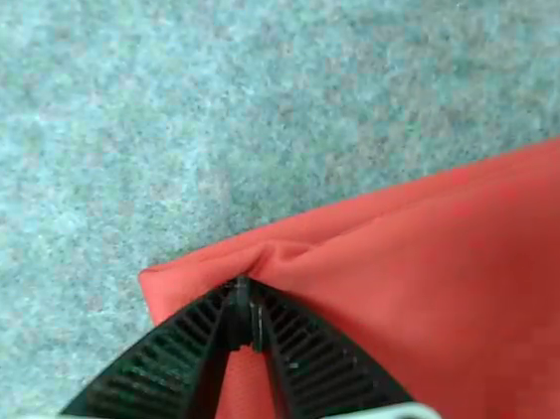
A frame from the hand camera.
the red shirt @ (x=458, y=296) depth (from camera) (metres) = 0.118
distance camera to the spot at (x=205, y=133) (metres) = 0.114
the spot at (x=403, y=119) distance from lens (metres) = 0.116
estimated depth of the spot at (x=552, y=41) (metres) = 0.115
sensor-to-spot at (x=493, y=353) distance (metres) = 0.123
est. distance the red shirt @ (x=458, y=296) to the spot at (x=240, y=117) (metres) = 0.072
